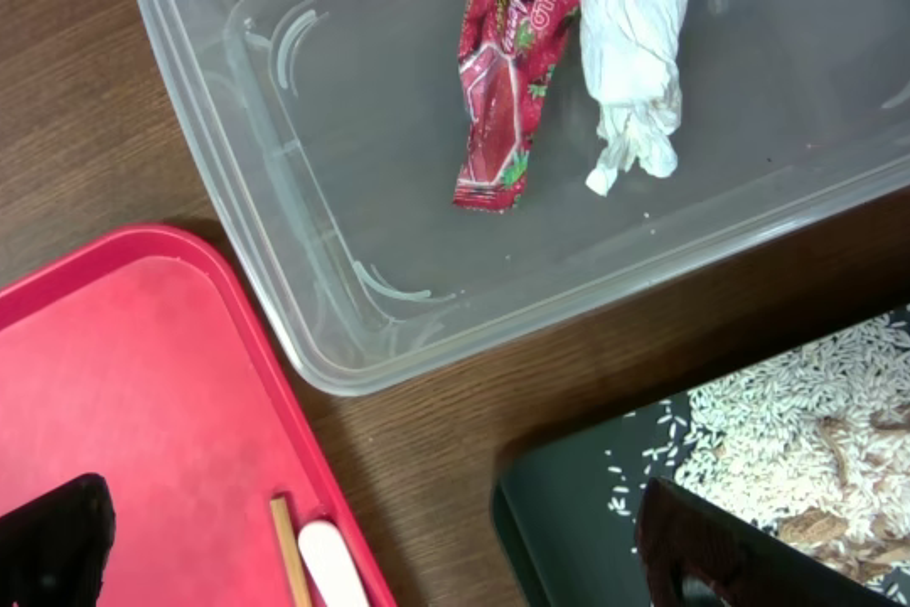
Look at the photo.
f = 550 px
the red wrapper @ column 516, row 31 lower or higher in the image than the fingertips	higher
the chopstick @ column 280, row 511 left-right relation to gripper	left
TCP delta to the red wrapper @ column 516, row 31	right: 0.06m, up: 0.08m, forward: 0.19m
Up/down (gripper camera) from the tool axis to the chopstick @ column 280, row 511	down
